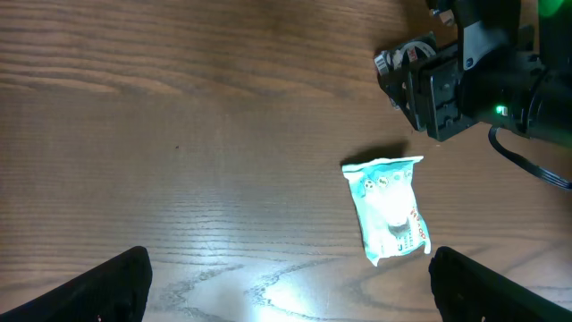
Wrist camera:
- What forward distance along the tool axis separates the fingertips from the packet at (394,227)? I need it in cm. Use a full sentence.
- Ignoring sideways offset, the packet at (394,227) is ahead of the fingertips along the tool axis by 18.4 cm.
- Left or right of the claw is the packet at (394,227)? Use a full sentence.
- From the hand's current position, the packet at (394,227) is to the right.
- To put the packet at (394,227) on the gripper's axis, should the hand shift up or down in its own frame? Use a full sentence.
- In the gripper frame, pointing straight at the packet at (394,227) requires the gripper to move down.
